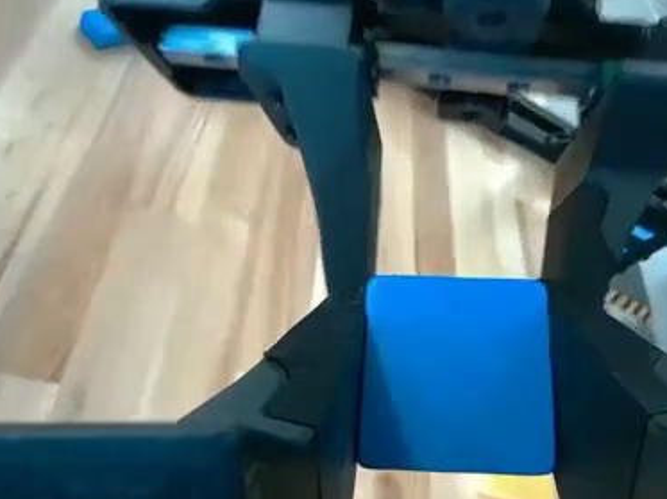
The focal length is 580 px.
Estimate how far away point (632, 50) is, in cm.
15.8
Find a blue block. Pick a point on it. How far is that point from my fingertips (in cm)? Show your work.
Where the fingertips would meet: pixel (449, 314), depth ≈ 11.0 cm
Blue block: pixel (456, 401), depth ≈ 8.9 cm
Forward = object depth − fingertip depth = 8.9 − 11.0 = -2.1 cm
Right of the fingertips ≈ -0.1 cm
Down from the fingertips ≈ 1.0 cm
Distance = √(forward² + right² + down²) = √((-2.1)² + (-0.1)² + 1.0²) = 2.3 cm
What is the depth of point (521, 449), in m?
0.088
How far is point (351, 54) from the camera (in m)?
0.145
